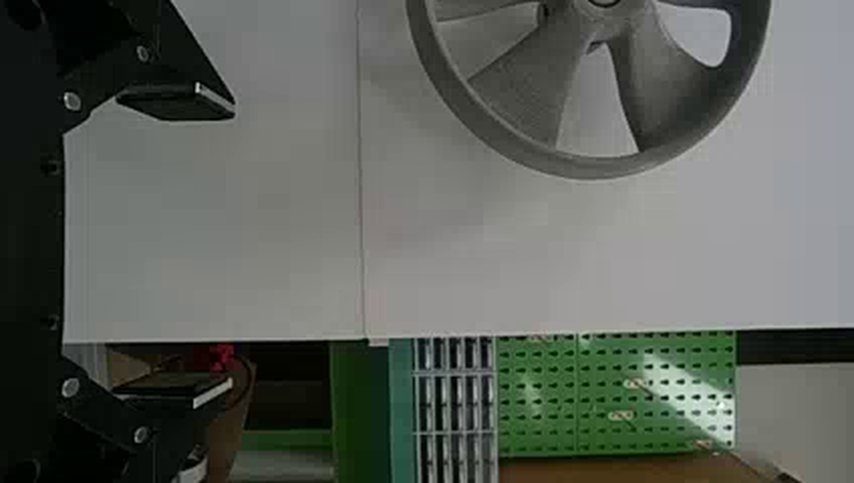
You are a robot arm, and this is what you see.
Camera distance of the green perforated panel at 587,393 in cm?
131.8 cm
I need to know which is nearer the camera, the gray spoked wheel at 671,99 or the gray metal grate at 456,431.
the gray spoked wheel
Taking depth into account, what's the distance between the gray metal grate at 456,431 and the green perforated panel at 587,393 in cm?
43.9 cm
